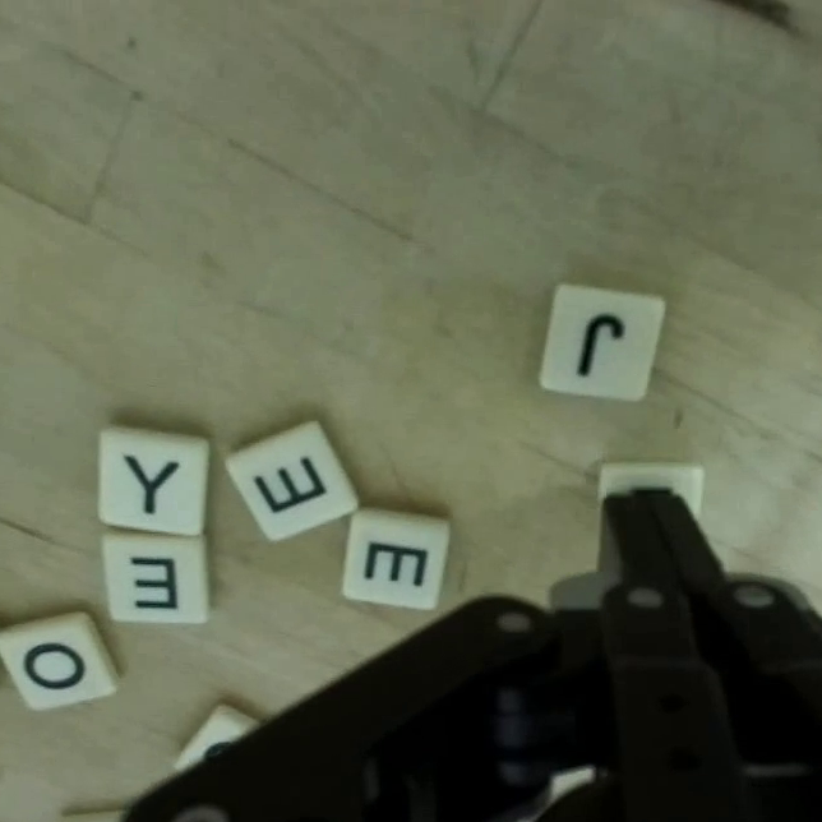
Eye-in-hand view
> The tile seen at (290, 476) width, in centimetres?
1.9cm
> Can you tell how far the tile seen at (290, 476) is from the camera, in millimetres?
170mm
